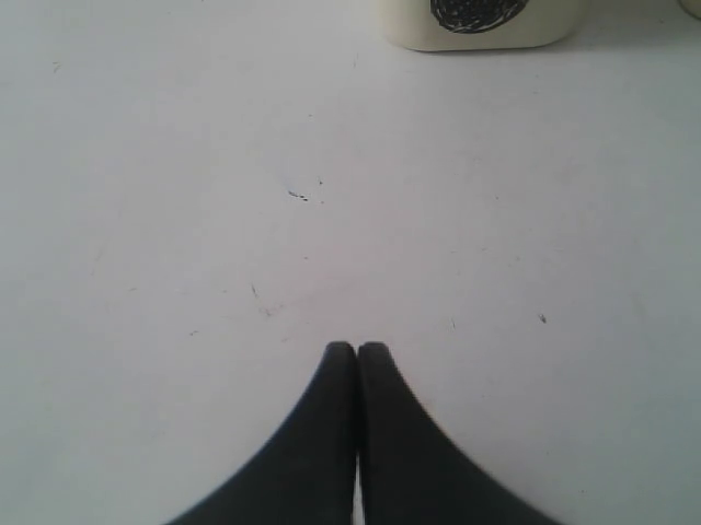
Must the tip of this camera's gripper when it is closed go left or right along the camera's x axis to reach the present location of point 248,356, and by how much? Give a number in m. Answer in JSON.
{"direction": "left", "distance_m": 0.047}

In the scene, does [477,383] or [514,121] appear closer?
[477,383]

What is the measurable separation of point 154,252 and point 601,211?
24.0 cm

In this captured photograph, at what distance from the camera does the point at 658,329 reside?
0.24 metres

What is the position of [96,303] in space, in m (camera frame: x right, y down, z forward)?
(-0.124, 0.032, 0.267)

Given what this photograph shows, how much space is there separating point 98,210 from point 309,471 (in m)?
0.29

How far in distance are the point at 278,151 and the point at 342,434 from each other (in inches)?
11.00

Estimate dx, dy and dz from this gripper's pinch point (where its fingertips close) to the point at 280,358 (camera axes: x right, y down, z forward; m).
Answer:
(-0.032, 0.021, 0.120)

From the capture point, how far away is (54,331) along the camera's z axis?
0.26 metres

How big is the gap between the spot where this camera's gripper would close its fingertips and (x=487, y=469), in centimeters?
11.1

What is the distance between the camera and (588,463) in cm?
20.2

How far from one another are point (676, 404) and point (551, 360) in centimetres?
4.8

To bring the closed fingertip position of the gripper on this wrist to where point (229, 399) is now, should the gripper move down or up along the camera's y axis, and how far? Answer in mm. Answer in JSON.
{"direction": "down", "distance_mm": 36}

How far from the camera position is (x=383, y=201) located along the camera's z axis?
30.5 centimetres

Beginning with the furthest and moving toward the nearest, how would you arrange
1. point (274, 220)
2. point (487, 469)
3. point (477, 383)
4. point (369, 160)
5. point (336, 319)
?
1. point (369, 160)
2. point (274, 220)
3. point (336, 319)
4. point (477, 383)
5. point (487, 469)

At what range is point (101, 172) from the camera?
33.9cm

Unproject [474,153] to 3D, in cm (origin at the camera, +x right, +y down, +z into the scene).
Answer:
(7.7, -5.2, 33.1)

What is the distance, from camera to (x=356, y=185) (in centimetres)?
31.6

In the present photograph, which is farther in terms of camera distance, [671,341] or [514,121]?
[514,121]

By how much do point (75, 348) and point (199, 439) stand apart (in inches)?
3.16

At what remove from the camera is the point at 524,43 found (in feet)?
1.31

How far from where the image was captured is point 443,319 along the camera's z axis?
0.815 ft

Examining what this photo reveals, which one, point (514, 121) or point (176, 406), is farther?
point (514, 121)

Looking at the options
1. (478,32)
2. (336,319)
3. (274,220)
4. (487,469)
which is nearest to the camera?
(487,469)

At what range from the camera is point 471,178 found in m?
0.31

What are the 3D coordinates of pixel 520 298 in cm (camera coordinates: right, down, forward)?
(8.1, 2.8, 25.5)

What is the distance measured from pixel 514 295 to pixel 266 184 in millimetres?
155
